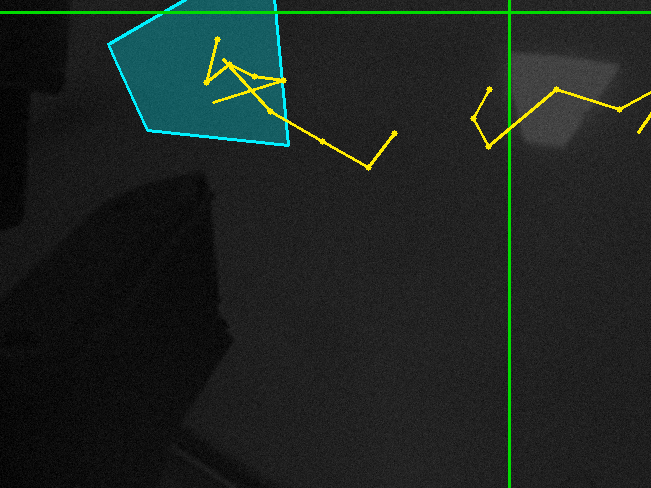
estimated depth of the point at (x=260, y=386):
13.4 cm
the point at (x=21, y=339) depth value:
6.8 cm
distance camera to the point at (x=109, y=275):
7.5 cm
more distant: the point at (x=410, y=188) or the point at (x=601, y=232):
the point at (x=410, y=188)
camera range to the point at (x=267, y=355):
13.8 cm
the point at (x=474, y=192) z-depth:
14.3 cm
